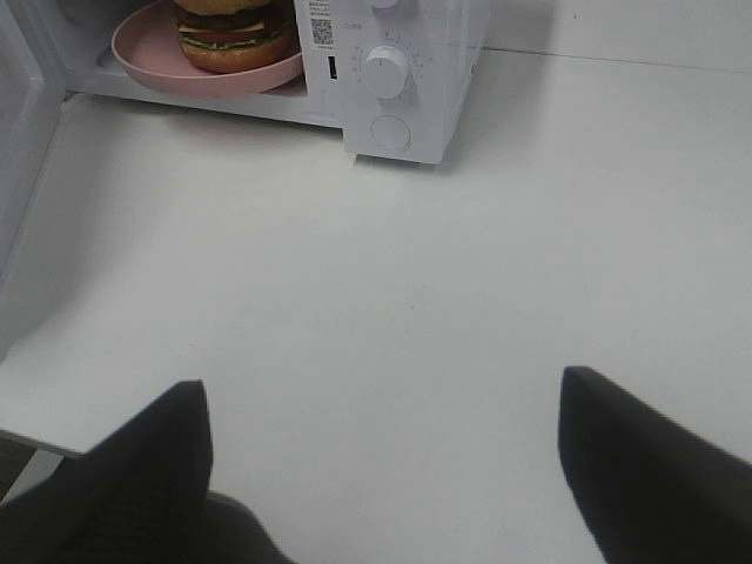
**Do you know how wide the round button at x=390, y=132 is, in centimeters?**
Around 3.4 cm across.

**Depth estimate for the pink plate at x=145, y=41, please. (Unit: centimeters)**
Depth: 62.3 cm.

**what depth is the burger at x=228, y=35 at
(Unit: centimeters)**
I'd say 51.9 cm.

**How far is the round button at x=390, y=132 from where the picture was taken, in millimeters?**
Roughly 518 mm from the viewpoint.

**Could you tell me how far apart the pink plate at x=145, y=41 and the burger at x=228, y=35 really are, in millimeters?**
The distance is about 157 mm.

